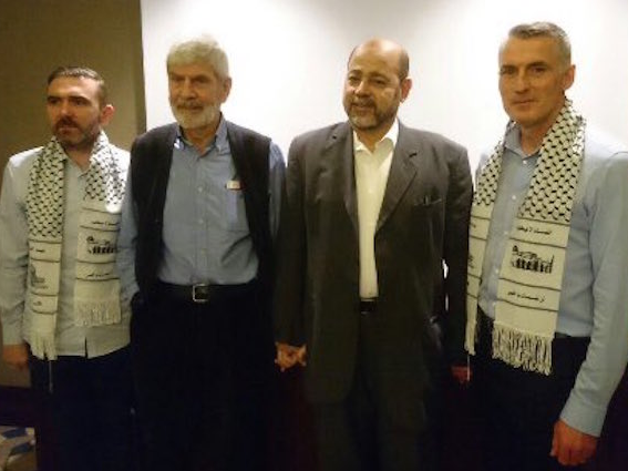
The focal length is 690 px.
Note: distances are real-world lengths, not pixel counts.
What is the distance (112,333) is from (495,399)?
1235 mm

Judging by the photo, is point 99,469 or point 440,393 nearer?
point 440,393

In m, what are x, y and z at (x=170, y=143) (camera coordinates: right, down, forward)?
(-0.45, -0.29, 2.18)

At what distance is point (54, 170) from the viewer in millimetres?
2248

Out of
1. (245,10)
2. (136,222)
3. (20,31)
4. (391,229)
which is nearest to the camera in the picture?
(391,229)

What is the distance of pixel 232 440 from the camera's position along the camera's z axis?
87.8 inches

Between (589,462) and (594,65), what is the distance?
1.38m

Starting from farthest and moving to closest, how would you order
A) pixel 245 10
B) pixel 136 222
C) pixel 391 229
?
pixel 245 10 > pixel 136 222 > pixel 391 229

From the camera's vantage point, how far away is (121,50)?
123 inches

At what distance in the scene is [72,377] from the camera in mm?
2286

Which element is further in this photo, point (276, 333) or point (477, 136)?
point (477, 136)

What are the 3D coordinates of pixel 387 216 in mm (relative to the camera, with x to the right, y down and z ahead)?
(199, -51, 1879)

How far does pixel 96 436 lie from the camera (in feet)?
7.71

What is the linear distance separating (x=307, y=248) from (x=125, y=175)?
2.45 feet

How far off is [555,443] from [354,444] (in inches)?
22.1

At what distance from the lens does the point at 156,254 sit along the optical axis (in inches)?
85.1

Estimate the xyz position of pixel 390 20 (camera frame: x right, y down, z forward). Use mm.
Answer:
(289, -812, 2604)

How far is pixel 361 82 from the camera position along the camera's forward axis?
1906 mm

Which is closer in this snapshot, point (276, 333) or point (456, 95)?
point (276, 333)

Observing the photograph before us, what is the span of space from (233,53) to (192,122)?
0.74 metres

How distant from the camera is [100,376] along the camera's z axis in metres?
2.29

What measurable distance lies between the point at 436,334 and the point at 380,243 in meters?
0.31

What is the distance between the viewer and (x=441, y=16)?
8.41 feet
